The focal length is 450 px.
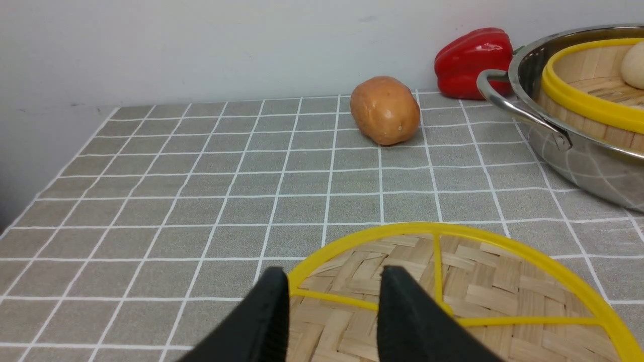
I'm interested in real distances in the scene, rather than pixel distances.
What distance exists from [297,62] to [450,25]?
0.186 metres

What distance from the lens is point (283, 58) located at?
56.0 centimetres

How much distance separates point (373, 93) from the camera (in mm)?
455

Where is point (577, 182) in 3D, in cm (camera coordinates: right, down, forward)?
(20.8, -0.4, 37.4)

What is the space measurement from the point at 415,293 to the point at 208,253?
290mm

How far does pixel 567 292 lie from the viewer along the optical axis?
282mm

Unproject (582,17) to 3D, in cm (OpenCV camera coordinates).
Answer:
(29.3, -19.2, 51.7)

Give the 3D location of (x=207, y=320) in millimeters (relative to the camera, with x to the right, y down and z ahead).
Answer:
(-79, 91, 310)

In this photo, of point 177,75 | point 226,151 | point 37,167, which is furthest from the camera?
point 37,167

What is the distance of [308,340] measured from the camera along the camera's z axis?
0.265m

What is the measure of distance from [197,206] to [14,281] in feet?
0.492

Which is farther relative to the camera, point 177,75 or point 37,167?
point 37,167

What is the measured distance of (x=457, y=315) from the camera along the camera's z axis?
0.264 meters

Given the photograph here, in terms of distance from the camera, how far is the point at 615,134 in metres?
0.331

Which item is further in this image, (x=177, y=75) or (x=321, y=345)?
(x=177, y=75)

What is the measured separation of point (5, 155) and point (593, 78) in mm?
777

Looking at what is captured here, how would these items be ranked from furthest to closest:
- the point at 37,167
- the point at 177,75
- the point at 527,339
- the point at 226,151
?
the point at 37,167, the point at 177,75, the point at 226,151, the point at 527,339

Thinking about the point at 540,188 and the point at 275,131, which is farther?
the point at 275,131

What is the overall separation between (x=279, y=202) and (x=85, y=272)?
16.4 cm

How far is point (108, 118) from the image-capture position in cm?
58.3

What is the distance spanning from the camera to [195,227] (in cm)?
39.3

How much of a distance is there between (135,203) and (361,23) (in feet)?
1.043

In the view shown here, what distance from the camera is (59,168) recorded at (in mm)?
684
